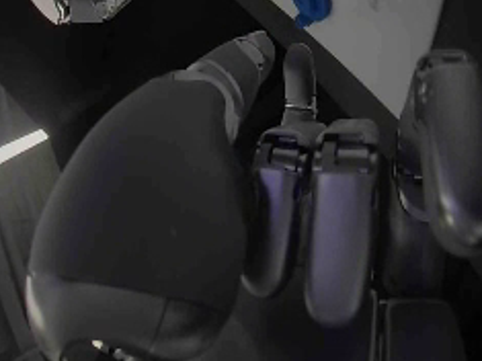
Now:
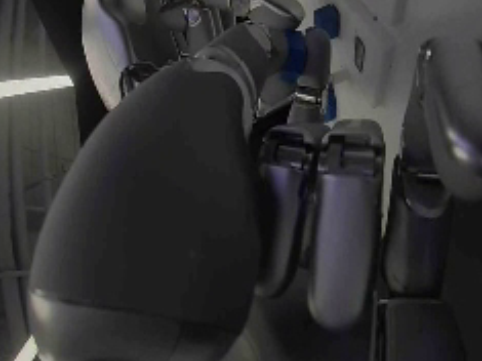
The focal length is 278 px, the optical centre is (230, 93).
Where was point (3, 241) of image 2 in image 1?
[16, 321]
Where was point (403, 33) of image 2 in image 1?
out of view
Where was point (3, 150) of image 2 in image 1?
out of view
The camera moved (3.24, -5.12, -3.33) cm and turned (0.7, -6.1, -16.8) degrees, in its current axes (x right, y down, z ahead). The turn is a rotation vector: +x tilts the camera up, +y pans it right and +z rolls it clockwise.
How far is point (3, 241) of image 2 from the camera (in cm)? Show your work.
Same point in image 1: (16, 321)
Lens distortion: too large to triangulate
Depth by eye ≈ 183.9 cm
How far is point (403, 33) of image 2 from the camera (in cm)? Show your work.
Same point in image 1: out of view, so can't triangulate
Depth by eye ≈ 14.2 cm
